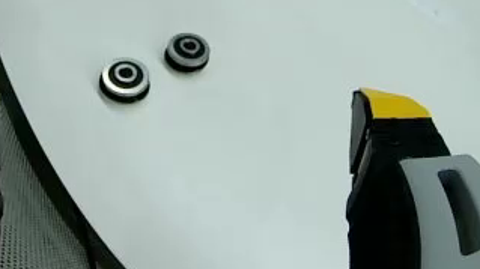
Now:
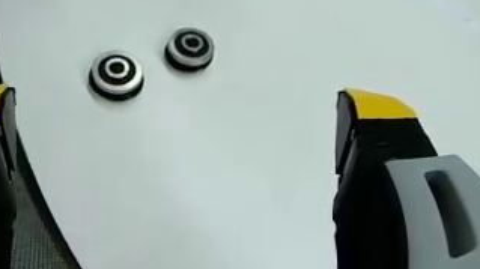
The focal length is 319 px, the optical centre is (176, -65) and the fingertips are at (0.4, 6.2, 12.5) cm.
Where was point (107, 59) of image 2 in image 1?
[116, 65]
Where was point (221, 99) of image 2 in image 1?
[221, 99]
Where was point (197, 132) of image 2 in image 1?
[202, 128]
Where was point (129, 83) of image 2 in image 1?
[137, 87]
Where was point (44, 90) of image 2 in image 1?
[58, 96]
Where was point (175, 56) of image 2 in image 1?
[175, 58]
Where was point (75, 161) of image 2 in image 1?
[96, 162]
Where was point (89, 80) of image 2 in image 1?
[99, 85]
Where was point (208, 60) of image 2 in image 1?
[205, 61]
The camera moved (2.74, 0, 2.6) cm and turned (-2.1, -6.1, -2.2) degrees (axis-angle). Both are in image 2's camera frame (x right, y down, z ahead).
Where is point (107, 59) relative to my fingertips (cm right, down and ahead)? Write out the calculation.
In image 1: (116, 65)
Lens distortion: significant, but it mostly cancels in the depth
With the camera's turn undone = (116, 65) rotated by (2.1, 6.1, 2.2) degrees = (147, 48)
Shift in x = 147 - 107 = 40 px
Pixels from centre = 147 - 176 = -29 px
Depth = (focal length × move right - pixels from centre × move ahead) / shift = (319 × 2.74 - (-29) × 2.6) / 40 = (874.06 - (-75.4)) / 40 = 949.46 / 40 = 23.7 cm
Right of the camera ≈ -5.5 cm
Down from the camera ≈ 9.9 cm
From the fingertips = (right, down, depth) - fingertips = (-5.5, 9.9, 23.7) - (0.4, 6.2, 12.5) = (-5.9, 3.7, 11.2) cm
Would closing now pinch that exact spot? no
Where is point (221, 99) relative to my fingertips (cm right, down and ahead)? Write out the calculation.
In image 1: (221, 99)
Lens distortion: significant, but it mostly cancels in the depth
With the camera's turn undone = (221, 99) rotated by (2.1, 6.1, 2.2) degrees = (249, 90)
Shift in x = 249 - 221 = 28 px
Pixels from centre = 249 - 176 = 73 px
Depth = (focal length × move right - pixels from centre × move ahead) / shift = (319 × 2.74 - 73 × 2.6) / 28 = (874.06 - 189.8) / 28 = 684.26 / 28 = 24.4 cm
Right of the camera ≈ 3.9 cm
Down from the camera ≈ 14.0 cm
From the fingertips = (right, down, depth) - fingertips = (3.9, 14.0, 24.4) - (0.4, 6.2, 12.5) = (3.5, 7.8, 11.9) cm
Would closing now pinch that exact spot? no
